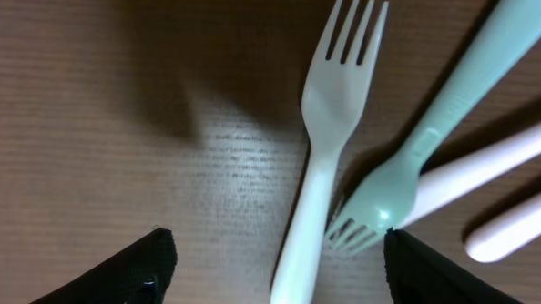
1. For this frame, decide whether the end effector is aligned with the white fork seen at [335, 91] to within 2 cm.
No.
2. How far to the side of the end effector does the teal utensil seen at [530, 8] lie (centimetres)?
Right: 9.9 cm.
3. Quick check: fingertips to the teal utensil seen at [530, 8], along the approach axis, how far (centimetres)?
5.3 cm.
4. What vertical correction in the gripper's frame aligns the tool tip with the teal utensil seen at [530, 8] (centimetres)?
Up: 6.8 cm.
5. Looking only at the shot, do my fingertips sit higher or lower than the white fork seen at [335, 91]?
Lower.
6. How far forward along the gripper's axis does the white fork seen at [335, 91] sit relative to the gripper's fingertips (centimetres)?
4.7 cm.
